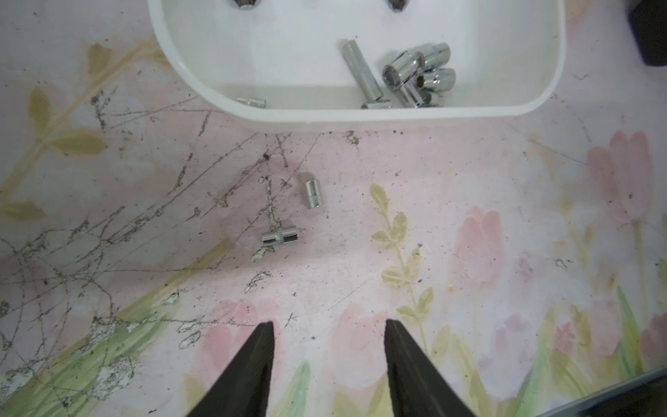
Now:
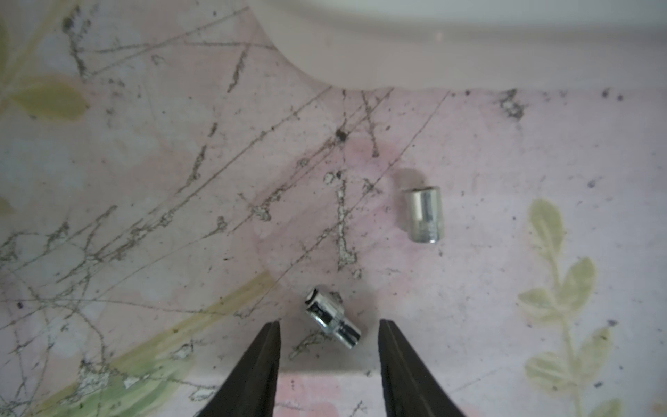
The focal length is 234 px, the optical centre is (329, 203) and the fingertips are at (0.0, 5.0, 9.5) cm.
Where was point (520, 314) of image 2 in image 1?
[374, 246]
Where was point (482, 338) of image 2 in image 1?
[356, 263]
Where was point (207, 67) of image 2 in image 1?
[185, 123]
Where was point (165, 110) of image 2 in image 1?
[159, 147]
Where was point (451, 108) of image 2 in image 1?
[323, 140]
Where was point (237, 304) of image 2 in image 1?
[208, 261]
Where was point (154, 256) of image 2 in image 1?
[151, 236]
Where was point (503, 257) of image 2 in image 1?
[360, 215]
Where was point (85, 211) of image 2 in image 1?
[101, 211]
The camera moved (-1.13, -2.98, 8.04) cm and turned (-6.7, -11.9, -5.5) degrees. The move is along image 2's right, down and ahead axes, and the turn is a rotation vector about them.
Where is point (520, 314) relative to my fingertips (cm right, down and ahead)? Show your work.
Same point in image 1: (374, 246)
Lens distortion: small
Corrected for the turn = (374, 246) rotated by (6.7, 11.9, 5.5) degrees = (423, 227)
Parallax in x = 423 - 520 = -97 px
Pixels from centre = 423 - 329 = 94 px
Depth = (focal length * move right - pixels from centre * move ahead) / parallax = (234 * (-1.13) - 94 * 8.04) / (-97) = (-264.42 - 755.76) / (-97) = -1020.18 / (-97) = 10.5 cm
Right of the camera ~ 8.6 cm
Down from the camera ~ 4.7 cm
Offset = (right, down, depth) - fingertips = (8.6, 4.7, 10.5) - (0.0, 5.0, 9.5) = (8.6, -0.3, 1.0) cm
Between the fingers? no
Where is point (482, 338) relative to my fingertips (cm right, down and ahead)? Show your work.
Same point in image 1: (356, 263)
Lens distortion: small
Corrected for the turn = (356, 263) rotated by (6.7, 11.9, 5.5) degrees = (401, 241)
Parallax in y = 241 - 338 = -97 px
Pixels from centre = 241 - 203 = 38 px
Depth = (focal length * move down - pixels from centre * move ahead) / parallax = (234 * (-2.98) - 38 * 8.04) / (-97) = (-697.32 - 305.52) / (-97) = -1002.84 / (-97) = 10.3 cm
Right of the camera ~ 6.7 cm
Down from the camera ~ 5.6 cm
Offset = (right, down, depth) - fingertips = (6.7, 5.6, 10.3) - (0.0, 5.0, 9.5) = (6.7, 0.6, 0.8) cm
Between the fingers? no
